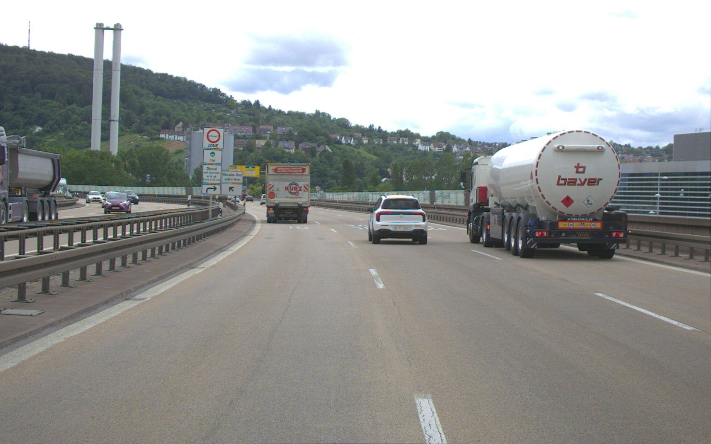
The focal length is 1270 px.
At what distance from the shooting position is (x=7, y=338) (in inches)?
505

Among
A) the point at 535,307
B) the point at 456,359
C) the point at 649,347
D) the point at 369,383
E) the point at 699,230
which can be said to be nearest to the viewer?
the point at 369,383

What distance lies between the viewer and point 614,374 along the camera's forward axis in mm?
11285

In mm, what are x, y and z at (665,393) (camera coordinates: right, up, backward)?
(2533, -1422, -10292)

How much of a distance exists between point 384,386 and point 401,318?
6.03 meters

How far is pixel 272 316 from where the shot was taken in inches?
651

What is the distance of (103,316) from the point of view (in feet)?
52.9

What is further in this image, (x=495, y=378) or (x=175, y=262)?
(x=175, y=262)

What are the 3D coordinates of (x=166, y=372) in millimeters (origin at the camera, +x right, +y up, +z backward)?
(-1640, -1344, -11116)

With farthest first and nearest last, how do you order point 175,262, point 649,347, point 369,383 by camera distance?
point 175,262
point 649,347
point 369,383

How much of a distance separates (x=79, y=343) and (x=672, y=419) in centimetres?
651

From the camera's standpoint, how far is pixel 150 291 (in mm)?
20349

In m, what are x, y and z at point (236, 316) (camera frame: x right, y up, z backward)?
(-1.51, -1.28, -16.40)

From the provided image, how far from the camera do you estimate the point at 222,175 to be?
4933 centimetres

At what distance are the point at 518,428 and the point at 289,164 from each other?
214ft

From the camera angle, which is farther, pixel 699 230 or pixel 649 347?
pixel 699 230

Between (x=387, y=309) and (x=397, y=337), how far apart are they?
3.58 metres

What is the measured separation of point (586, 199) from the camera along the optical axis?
3192 centimetres

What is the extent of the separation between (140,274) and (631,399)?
14410mm

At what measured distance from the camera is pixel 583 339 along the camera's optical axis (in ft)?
47.0

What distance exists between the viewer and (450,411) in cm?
928

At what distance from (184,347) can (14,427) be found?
15.0 ft

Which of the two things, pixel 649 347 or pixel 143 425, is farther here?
pixel 649 347
